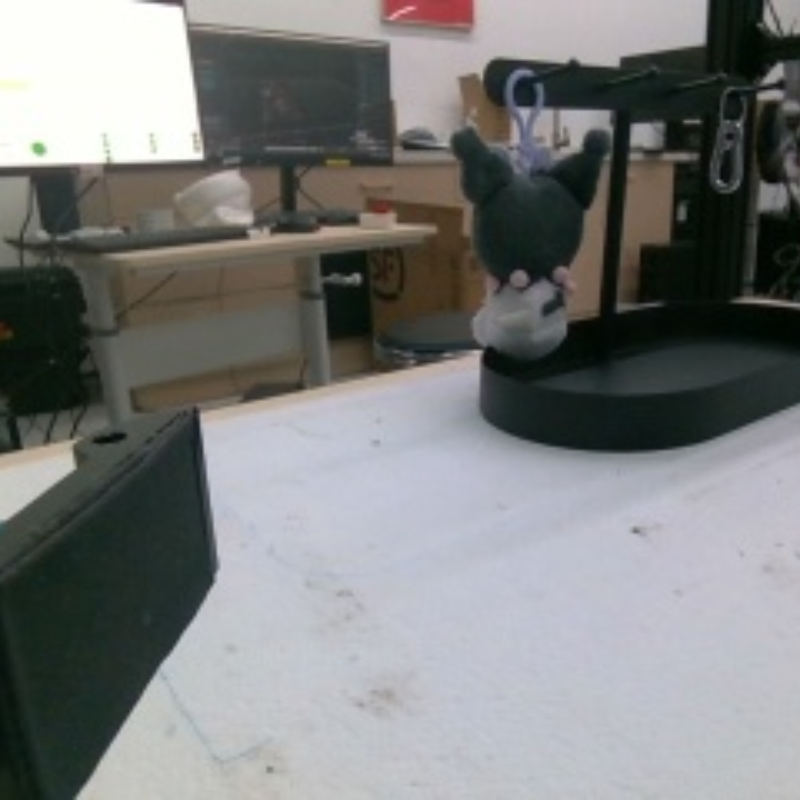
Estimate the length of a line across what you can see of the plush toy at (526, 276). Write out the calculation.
Actual span ≈ 10.6 cm
Opposite edges: (524, 358), (529, 175)
Span in the image = √((529 − 524)² + (358 − 175)²) = 183 px
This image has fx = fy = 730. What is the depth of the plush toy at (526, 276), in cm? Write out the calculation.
Distance = focal length × actual span ÷ span in the image = 730 × 10.6 ÷ 183 = 42.3 cm
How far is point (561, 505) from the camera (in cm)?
30.9
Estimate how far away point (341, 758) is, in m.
0.18
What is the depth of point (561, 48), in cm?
331.9
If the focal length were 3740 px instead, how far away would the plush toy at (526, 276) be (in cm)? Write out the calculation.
Distance = focal length × actual span ÷ span in the image = 3740 × 10.6 ÷ 183 = 216.6 cm
